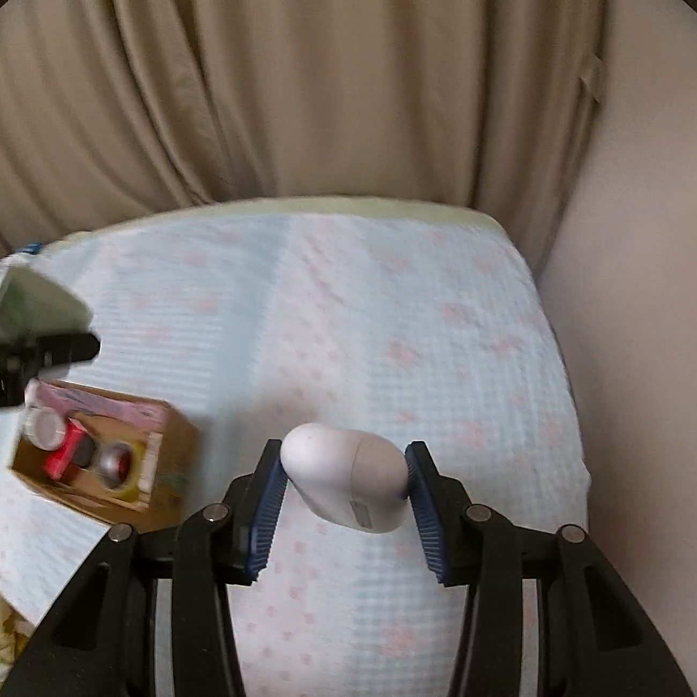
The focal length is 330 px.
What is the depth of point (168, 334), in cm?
53.0
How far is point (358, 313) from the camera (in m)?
0.534
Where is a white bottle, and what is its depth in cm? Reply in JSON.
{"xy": [350, 477], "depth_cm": 10.0}
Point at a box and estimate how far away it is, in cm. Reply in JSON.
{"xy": [169, 455], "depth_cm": 35.2}
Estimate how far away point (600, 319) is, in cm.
51.5
